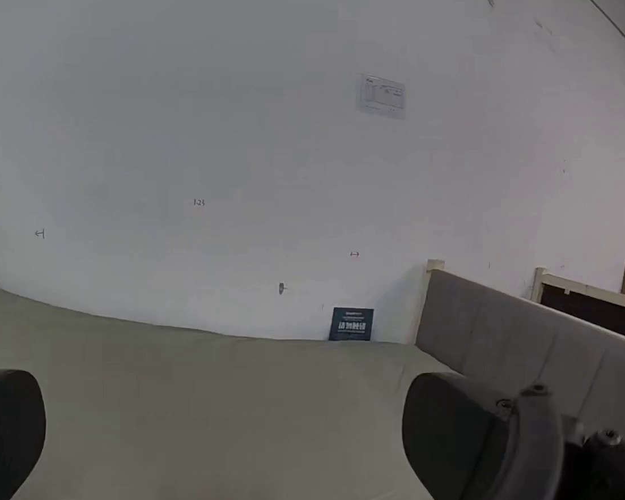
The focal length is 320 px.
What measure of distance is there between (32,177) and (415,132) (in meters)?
1.576

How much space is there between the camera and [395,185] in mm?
1261

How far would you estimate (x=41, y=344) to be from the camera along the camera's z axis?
66.4cm

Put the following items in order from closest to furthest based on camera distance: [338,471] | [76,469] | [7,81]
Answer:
[76,469] → [338,471] → [7,81]

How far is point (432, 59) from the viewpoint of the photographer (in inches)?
48.41

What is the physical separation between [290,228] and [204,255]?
32.9 cm

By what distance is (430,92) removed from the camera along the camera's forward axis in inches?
49.18

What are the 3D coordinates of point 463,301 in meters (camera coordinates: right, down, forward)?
(0.525, 0.179, 1.047)

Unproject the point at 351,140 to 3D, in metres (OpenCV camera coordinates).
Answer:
(0.161, -0.410, 1.189)

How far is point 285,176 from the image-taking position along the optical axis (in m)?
1.144

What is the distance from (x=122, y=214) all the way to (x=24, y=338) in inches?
22.14

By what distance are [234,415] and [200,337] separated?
1.470 ft

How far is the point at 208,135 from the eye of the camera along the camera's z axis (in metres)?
1.054

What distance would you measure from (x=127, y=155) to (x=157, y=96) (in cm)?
24.8

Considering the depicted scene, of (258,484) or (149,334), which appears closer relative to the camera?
(258,484)

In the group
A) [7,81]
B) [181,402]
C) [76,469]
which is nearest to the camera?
[76,469]

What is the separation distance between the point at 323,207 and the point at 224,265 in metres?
0.422

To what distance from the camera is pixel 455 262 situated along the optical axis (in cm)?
138.1

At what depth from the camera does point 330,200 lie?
1201mm

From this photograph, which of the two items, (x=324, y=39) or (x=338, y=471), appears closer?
(x=338, y=471)

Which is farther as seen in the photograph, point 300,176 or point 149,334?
point 300,176

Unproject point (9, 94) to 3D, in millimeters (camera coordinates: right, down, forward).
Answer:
(-1224, -642, 799)

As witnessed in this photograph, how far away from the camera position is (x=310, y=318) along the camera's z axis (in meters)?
1.241
